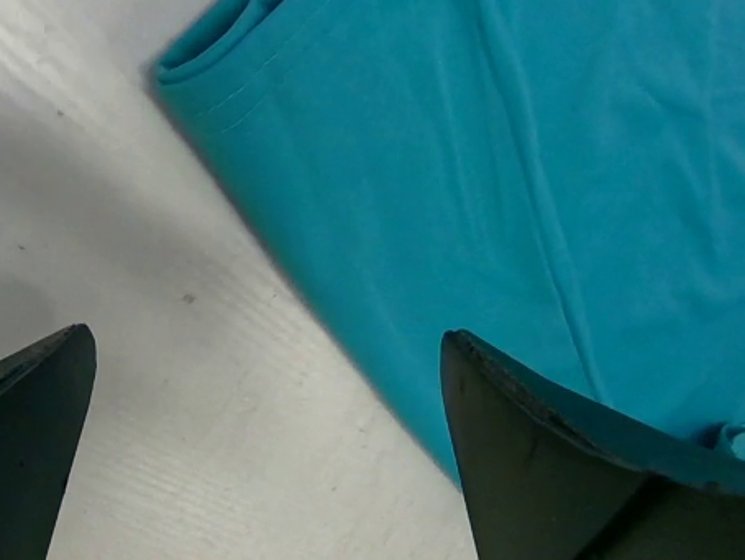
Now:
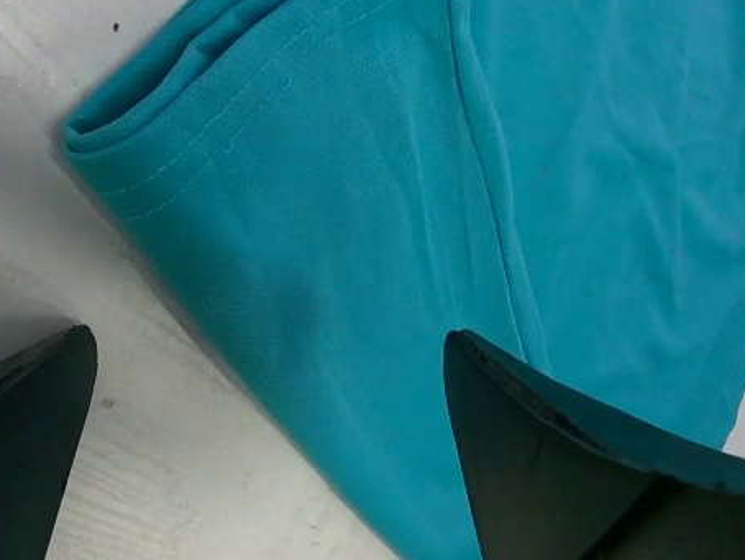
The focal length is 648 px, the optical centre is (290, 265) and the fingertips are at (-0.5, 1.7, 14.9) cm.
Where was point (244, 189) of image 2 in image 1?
[296, 117]
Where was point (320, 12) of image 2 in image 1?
out of view
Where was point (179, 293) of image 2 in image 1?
[245, 205]
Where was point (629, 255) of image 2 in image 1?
[662, 201]
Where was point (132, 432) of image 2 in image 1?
[206, 327]
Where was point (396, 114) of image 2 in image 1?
[425, 60]
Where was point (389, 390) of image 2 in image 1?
[428, 311]
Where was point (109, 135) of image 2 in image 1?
[188, 70]
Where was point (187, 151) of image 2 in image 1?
[250, 84]
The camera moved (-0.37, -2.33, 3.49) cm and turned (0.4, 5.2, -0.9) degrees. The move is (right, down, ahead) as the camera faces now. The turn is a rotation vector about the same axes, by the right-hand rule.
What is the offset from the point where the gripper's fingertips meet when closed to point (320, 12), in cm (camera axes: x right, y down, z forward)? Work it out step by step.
Match in image 1: out of view, so can't triangulate
Depth ≈ 16.2 cm
Right of the camera = (x - centre x) · depth / focal length = (320 - 290) · 16.2 / 648 = 0.8 cm
Down from the camera = (y - centre y) · depth / focal length = (12 - 265) · 16.2 / 648 = -6.3 cm
Offset = (right, down, depth) - fingertips = (0.8, -6.3, 16.2) - (-0.5, 1.7, 14.9) = (1.3, -8.0, 1.3) cm
Between the fingers? no
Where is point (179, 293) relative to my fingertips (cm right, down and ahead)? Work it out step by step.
Match in image 1: (245, 205)
Lens distortion: small
Without the rotation = (245, 205) rotated by (-0.4, -5.2, 0.9) degrees = (186, 208)
Disparity in y = 208 - 293 = -85 px
Pixels from centre = 208 - 265 = -57 px
Depth = (focal length · move down - pixels from centre · move ahead) / disparity = (648 · (-2.33) - (-57) · 3.49) / (-85) = (-1509.84 - (-198.93)) / (-85) = -1310.91 / (-85) = 15.4 cm
Right of the camera = (x - centre x) · depth / focal length = (179 - 290) · 15.4 / 648 = -2.6 cm
Down from the camera = (y - centre y) · depth / focal length = (293 - 265) · 15.4 / 648 = 0.7 cm
Offset = (right, down, depth) - fingertips = (-2.6, 0.7, 15.4) - (-0.5, 1.7, 14.9) = (-2.1, -1.0, 0.5) cm
Between the fingers? maybe
